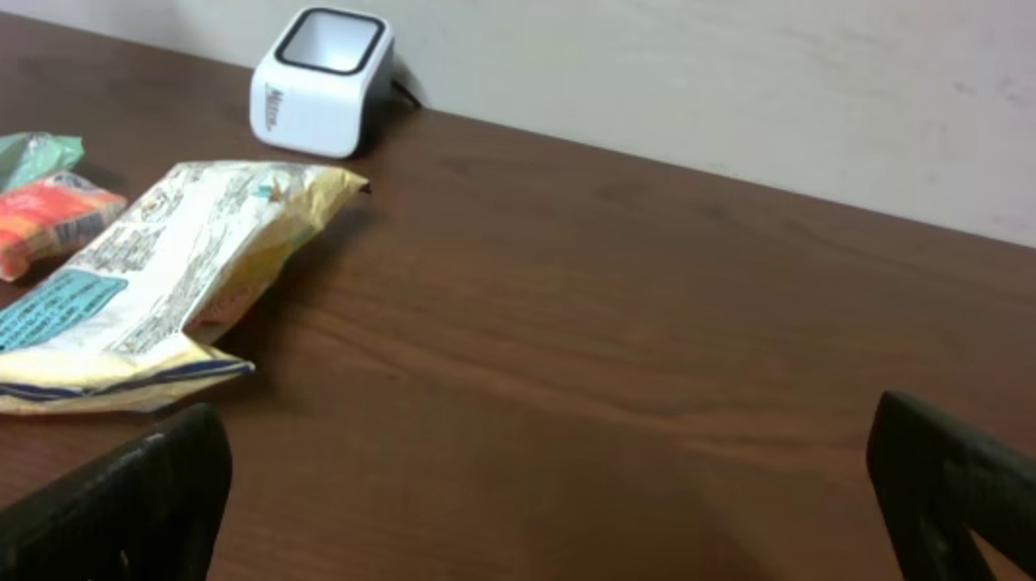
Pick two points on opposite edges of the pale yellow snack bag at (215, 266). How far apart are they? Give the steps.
Physical size ≈ 19.3 cm
Edges: (32, 411), (339, 169)
Size in the image = √((339 - 32)² + (411 - 169)²) = 391 px
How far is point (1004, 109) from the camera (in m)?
0.55
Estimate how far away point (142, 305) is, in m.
0.28
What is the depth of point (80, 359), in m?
0.24
